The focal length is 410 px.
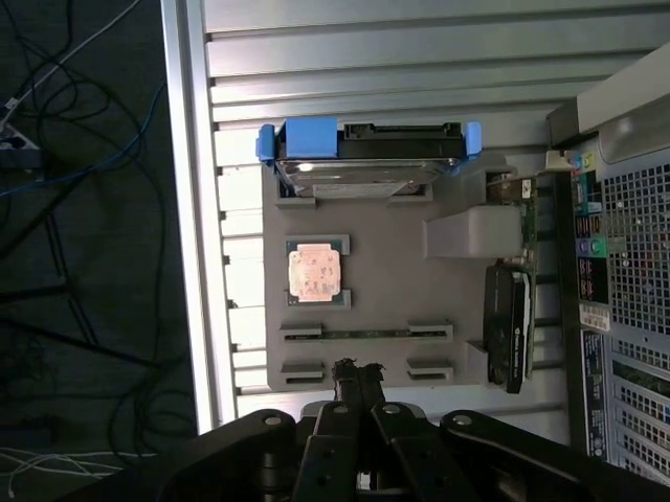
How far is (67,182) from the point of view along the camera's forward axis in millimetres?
1167

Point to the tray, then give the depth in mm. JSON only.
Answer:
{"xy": [398, 283], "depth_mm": 363}

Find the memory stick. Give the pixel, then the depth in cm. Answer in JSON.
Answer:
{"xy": [367, 334], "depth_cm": 35.3}

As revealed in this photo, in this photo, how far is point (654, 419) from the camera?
306 mm

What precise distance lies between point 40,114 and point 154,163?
1.177 feet

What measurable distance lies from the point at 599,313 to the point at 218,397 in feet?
1.099

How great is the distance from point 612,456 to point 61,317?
1.316 m

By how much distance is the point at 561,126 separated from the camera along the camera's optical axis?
1.111ft

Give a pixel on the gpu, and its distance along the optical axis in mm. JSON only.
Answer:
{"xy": [510, 318], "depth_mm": 294}

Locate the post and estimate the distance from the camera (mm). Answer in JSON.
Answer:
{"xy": [471, 235], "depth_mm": 229}

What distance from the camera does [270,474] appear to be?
98 mm

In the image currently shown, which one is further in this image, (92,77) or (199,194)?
(92,77)

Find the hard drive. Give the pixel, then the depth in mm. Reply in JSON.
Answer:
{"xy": [367, 167], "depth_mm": 223}

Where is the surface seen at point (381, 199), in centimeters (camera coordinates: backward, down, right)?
(-36.0, -5.0, 4.1)

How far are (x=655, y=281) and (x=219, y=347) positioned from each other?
0.340 metres

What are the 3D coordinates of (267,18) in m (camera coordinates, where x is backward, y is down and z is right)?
(-0.365, -0.213, -0.059)

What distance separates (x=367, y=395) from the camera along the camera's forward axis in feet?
0.418

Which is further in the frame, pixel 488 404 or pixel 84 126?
pixel 84 126

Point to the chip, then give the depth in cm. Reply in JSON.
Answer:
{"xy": [315, 272], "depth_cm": 34.9}

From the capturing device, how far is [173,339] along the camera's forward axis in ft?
3.854

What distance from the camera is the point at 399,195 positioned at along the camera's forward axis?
0.327 metres

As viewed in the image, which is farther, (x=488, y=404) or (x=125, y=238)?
(x=125, y=238)

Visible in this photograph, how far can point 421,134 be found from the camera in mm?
216
